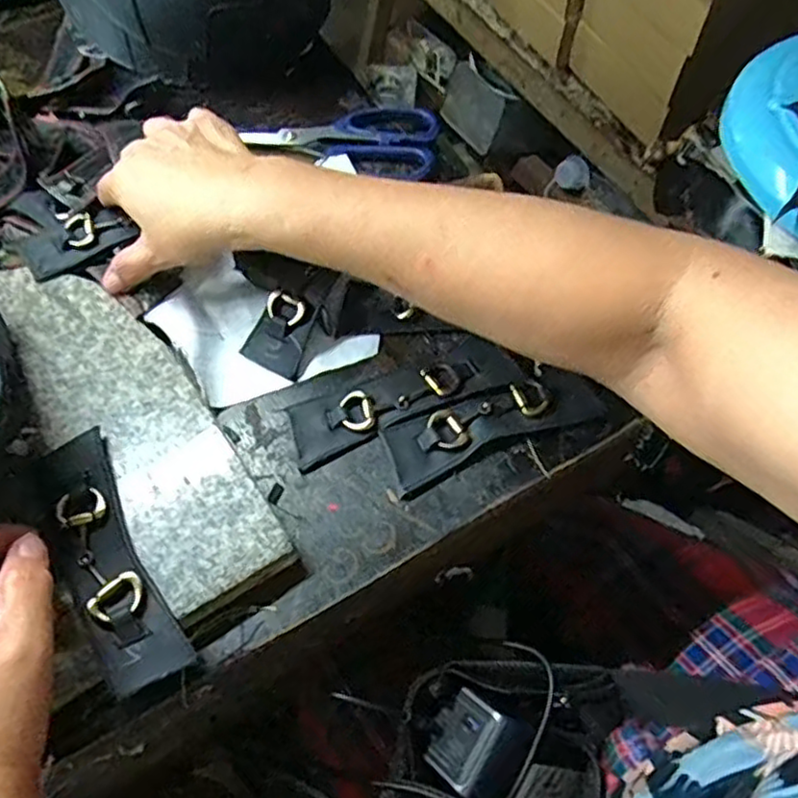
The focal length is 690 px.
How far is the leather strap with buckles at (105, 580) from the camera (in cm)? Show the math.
Edge pixels: (57, 448), (157, 682)
True size ≈ 12.4 cm
Size in pixels = √((157 − 57)² + (682 − 448)²) = 254 px
Distance from the camera = focal length × true size / size in pixels = 690 × 12.4 / 254 = 33.7 cm
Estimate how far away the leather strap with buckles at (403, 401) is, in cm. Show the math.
Edge pixels: (294, 446), (509, 355)
True size ≈ 13.7 cm
Size in pixels = √((509 − 294)² + (446 − 355)²) = 233 px
Distance from the camera = focal length × true size / size in pixels = 690 × 13.7 / 233 = 40.6 cm
